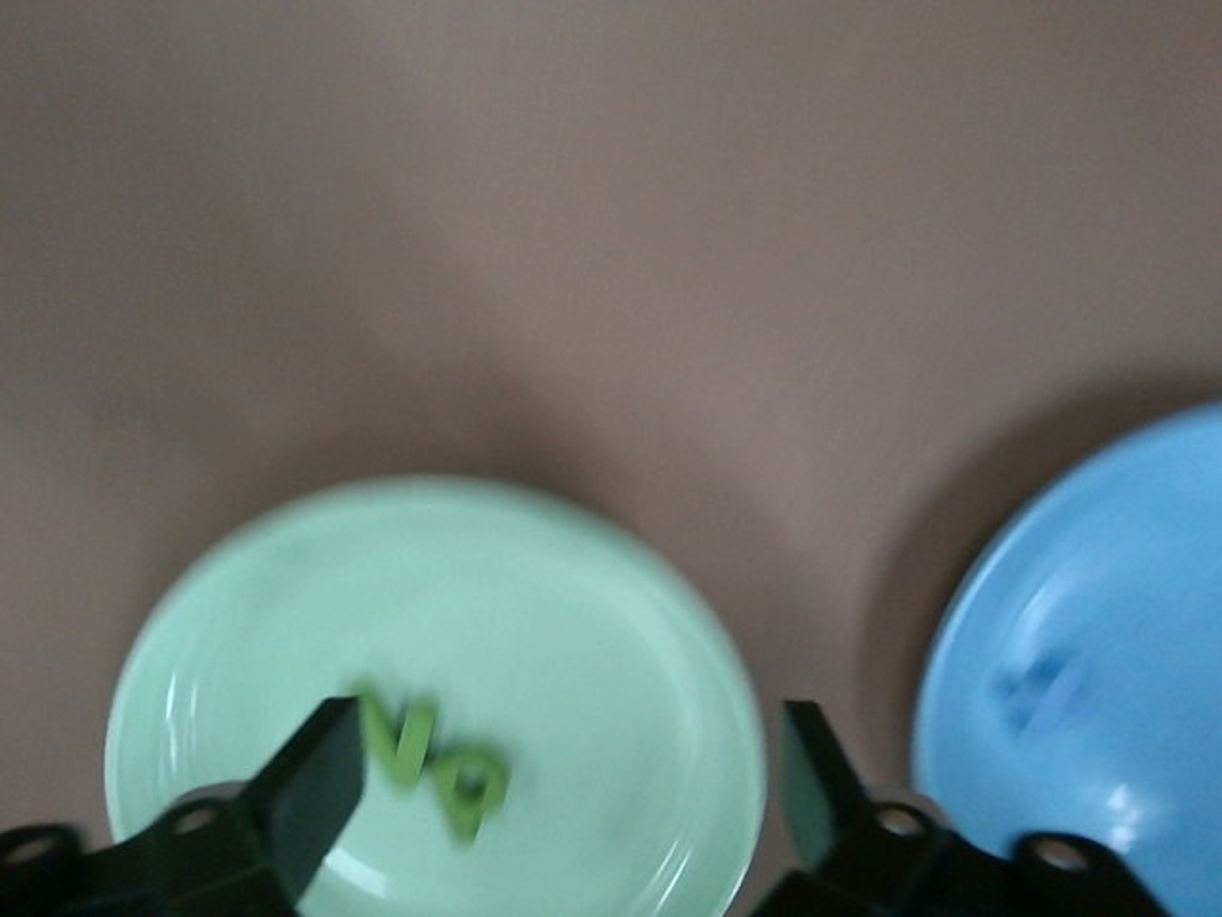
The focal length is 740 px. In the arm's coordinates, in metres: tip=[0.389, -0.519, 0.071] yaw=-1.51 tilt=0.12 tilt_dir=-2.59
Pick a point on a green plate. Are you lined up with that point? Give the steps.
Green plate: pixel (562, 650)
Where the gripper would land: (571, 620)
Offset right in the image ≈ -0.004 m
Offset up in the image ≈ -0.011 m
Image right, in the arm's axes = (cos(yaw), sin(yaw)) = (cos(-1.51), sin(-1.51)) = (0.061, -0.998)
Image up, in the arm's axes = (-sin(yaw), cos(yaw)) = (0.998, 0.061)
Move = offset right · image right + offset up · image up = -0.004 · (0.061, -0.998) + (-0.011) · (0.998, 0.061) = (-0.011, 0.003) m
Goal = tip + move = (0.389, -0.519) + (-0.011, 0.003) = (0.378, -0.516) m
Length of the move = √((-0.011)² + 0.003²) = 0.011 m
Lined up (within 0.02 m)? 0.011 < 0.02, so yes
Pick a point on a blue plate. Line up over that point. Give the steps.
Blue plate: pixel (1072, 702)
Where the gripper would land: (571, 620)
Offset right in the image ≈ 0.165 m
Offset up in the image ≈ -0.036 m
Image right, in the arm's axes = (cos(yaw), sin(yaw)) = (cos(-1.51), sin(-1.51)) = (0.061, -0.998)
Image up, in the arm's axes = (-sin(yaw), cos(yaw)) = (0.998, 0.061)
Move = offset right · image right + offset up · image up = 0.165 · (0.061, -0.998) + (-0.036) · (0.998, 0.061) = (-0.026, -0.167) m
Goal = tip + move = (0.389, -0.519) + (-0.026, -0.167) = (0.363, -0.686) m
Length of the move = √((-0.026)² + (-0.167)²) = 0.169 m
Lined up before moving (within 0.02 m)? 0.169 ≥ 0.02, so no
